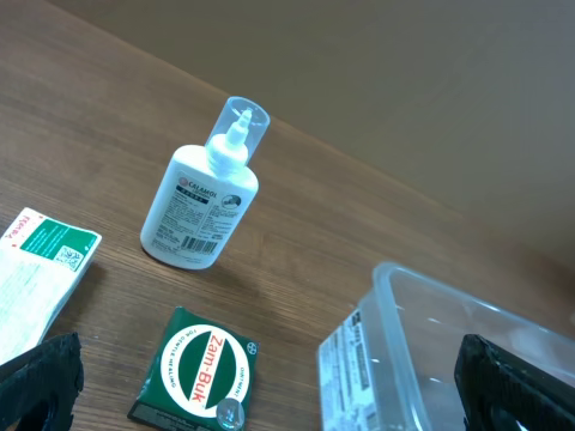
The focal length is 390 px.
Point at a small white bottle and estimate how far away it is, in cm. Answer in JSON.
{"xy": [207, 189], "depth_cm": 25.9}
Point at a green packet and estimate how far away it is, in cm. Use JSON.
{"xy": [203, 365], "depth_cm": 23.1}
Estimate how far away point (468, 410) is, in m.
0.090
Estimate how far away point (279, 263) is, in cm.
37.4
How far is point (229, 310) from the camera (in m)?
0.304
